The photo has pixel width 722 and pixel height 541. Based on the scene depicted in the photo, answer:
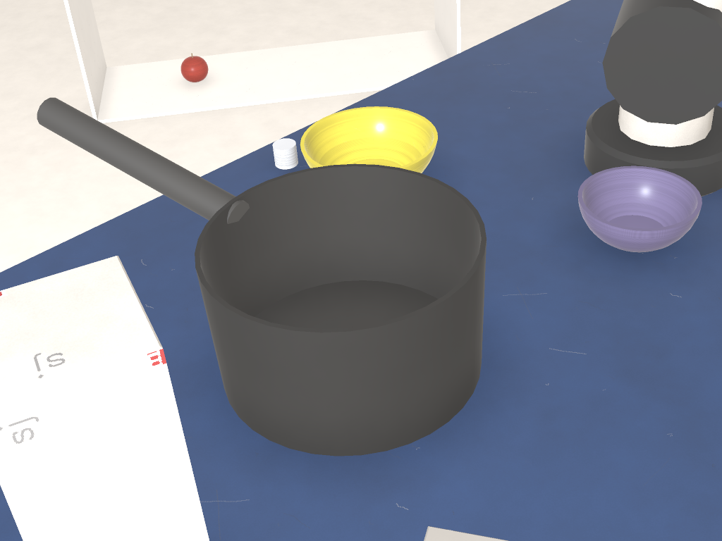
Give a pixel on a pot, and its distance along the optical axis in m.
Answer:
(327, 279), 0.710 m

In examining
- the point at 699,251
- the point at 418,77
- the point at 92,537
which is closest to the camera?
the point at 92,537

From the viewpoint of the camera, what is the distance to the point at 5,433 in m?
0.359

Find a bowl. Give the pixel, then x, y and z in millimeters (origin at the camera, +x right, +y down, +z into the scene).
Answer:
(639, 207), at (206, -47, 755)

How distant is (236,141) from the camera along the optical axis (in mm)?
2172

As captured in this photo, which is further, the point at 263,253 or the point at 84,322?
the point at 263,253

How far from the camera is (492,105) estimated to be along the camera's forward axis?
0.916 metres

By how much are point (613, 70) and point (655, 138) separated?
0.070 meters

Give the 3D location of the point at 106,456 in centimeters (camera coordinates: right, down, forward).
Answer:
(-9.6, 7.0, 38.4)

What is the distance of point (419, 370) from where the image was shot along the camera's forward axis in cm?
55.9

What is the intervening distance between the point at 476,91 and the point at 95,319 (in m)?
0.620

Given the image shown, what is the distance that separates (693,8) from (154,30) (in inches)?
86.21

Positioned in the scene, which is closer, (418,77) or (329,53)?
(418,77)

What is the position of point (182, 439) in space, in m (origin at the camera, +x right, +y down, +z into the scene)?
(-0.069, 0.066, 0.396)

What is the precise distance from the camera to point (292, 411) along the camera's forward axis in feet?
1.875

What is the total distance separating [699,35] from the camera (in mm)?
697

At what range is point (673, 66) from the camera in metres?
0.716

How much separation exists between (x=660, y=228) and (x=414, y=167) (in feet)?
0.618

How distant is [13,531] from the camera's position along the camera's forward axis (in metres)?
0.557
